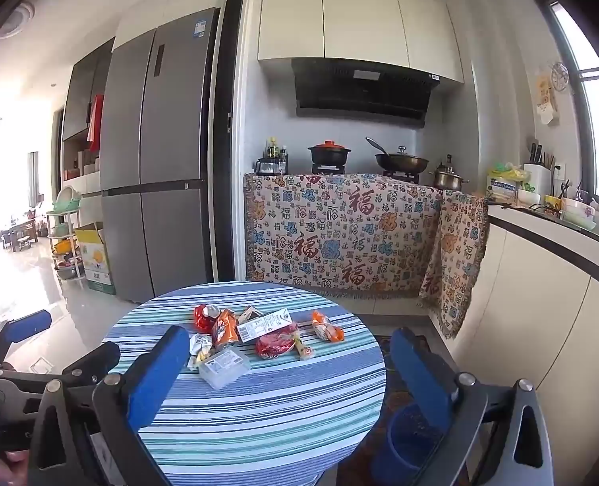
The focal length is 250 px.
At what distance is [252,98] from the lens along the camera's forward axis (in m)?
1.11

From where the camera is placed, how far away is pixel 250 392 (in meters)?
0.37

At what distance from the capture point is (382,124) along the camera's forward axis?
1513 millimetres

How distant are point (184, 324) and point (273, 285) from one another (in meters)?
0.34

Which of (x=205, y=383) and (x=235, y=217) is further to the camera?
(x=235, y=217)

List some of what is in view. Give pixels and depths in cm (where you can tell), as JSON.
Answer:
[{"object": "fridge", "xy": [159, 151], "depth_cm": 108.2}, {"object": "round striped table", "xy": [254, 417], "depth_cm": 31.8}, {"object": "blue bin", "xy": [405, 444]}, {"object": "trash", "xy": [261, 330], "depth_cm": 49.0}]

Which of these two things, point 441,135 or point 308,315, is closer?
point 308,315

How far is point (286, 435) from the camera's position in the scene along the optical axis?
0.29 m

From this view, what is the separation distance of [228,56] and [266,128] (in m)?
0.62

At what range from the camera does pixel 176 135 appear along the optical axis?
3.438 feet

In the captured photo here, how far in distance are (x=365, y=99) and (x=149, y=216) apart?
149.5 cm

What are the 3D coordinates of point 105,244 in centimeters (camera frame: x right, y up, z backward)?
(-141.3, 0.9, -136.3)

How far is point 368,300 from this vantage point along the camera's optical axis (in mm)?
1242

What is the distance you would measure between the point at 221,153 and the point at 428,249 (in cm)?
110.9

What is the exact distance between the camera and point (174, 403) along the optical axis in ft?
1.03

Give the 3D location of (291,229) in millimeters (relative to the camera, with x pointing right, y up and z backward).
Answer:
(-37, 62, -1162)

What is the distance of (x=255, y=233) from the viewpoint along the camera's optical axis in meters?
1.19

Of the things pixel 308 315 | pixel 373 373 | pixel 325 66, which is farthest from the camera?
pixel 325 66
